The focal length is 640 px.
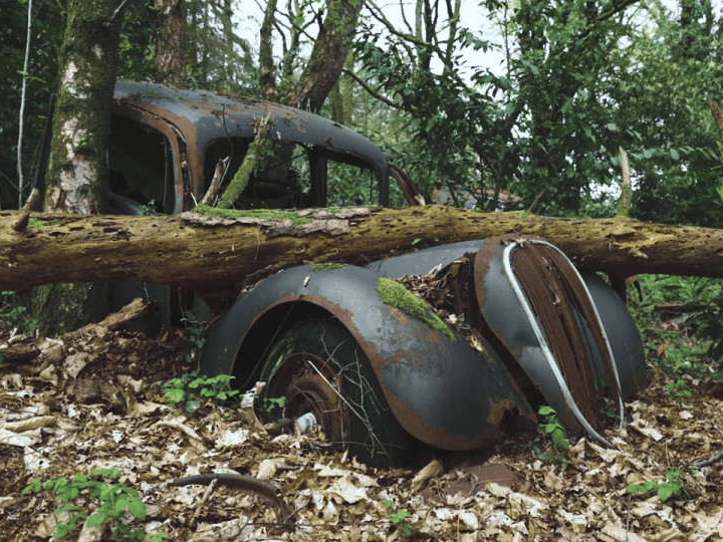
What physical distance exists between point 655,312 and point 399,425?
4.57 metres

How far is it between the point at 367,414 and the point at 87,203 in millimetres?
2508

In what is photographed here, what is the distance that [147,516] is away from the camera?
2198 mm

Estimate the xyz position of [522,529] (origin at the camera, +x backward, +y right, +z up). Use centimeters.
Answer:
(-231, 59, -94)

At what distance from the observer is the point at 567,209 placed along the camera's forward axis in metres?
6.60

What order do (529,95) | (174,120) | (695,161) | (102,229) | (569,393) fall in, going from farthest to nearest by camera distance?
(695,161) > (529,95) > (174,120) > (102,229) > (569,393)

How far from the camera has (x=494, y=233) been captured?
395 centimetres

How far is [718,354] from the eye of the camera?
3826mm

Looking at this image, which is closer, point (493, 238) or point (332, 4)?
point (493, 238)

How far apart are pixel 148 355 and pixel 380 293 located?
5.25 ft

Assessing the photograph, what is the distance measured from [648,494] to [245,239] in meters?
2.19

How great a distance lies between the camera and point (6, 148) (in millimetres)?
6746

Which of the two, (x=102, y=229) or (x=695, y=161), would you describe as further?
(x=695, y=161)

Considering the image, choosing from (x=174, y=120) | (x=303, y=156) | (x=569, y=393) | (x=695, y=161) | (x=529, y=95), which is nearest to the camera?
(x=569, y=393)

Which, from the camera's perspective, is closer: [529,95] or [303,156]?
[303,156]

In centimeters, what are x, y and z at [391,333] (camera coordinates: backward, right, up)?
(-266, 12, -26)

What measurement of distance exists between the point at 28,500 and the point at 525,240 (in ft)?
7.77

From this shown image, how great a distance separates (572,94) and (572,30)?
609 millimetres

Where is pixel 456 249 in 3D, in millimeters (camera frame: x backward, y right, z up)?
(-3093, 462, 105)

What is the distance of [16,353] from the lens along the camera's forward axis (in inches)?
139

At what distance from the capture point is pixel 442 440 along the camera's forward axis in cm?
254

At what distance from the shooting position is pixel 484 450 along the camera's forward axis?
9.26ft

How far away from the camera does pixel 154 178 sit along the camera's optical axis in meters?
4.20
